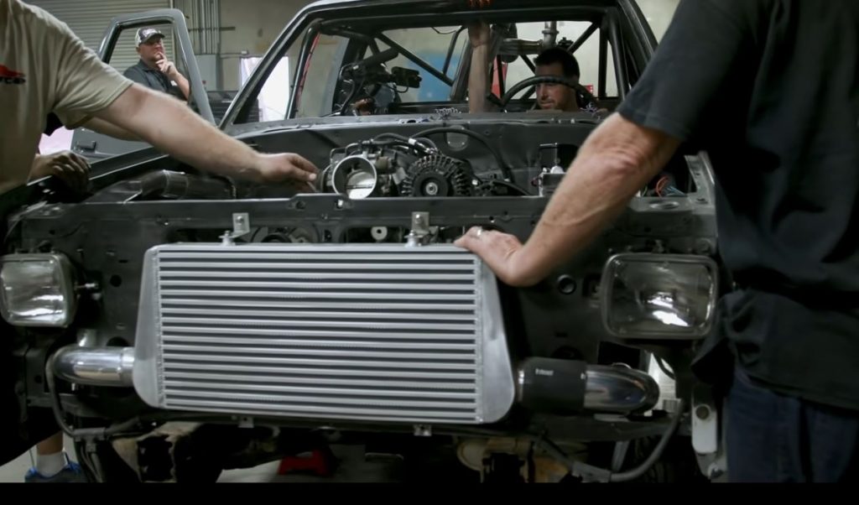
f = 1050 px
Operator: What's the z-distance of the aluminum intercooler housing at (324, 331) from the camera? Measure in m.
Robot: Roughly 1.886 m.
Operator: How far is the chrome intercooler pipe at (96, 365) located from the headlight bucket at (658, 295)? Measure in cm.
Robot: Roughly 107.0 cm.
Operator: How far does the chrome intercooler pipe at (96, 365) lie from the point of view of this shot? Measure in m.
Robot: Roughly 2.013 m.
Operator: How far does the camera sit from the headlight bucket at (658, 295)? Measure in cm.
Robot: Roughly 183.2 cm.
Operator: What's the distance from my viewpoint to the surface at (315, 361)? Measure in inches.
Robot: Roughly 74.5 in.
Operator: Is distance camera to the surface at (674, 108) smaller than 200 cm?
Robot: Yep.
